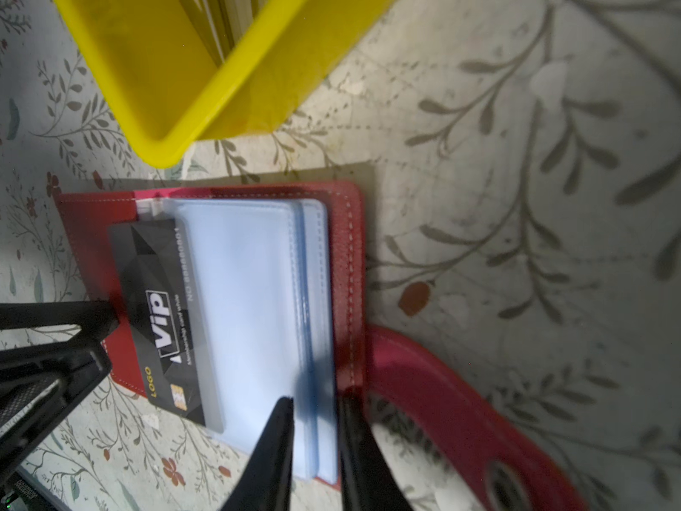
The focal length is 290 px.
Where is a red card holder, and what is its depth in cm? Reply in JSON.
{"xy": [94, 215], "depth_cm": 13.9}
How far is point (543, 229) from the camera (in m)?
0.066
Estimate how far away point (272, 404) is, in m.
0.099
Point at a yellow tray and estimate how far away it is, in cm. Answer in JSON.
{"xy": [148, 78], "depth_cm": 7.1}
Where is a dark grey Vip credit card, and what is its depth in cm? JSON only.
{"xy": [148, 252], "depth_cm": 10.6}
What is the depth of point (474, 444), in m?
0.081
